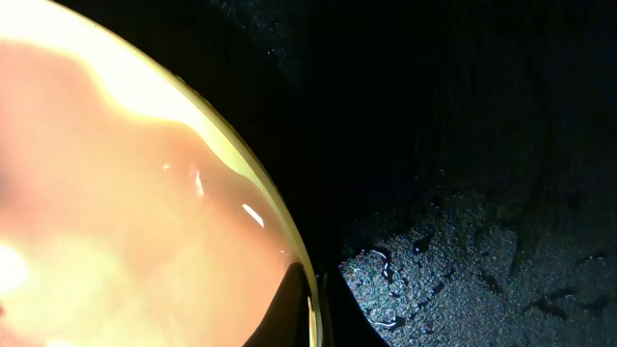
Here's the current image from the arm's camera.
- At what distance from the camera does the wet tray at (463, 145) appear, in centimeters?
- 8.4 cm, roughly.
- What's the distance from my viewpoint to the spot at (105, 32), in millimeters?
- Looks like 82 mm.
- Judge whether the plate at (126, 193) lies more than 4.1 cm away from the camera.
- yep
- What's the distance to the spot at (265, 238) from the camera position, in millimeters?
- Around 94 mm.
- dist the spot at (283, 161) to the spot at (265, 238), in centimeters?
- It's about 2.4 cm.
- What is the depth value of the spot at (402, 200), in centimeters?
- About 9.2 cm from the camera.
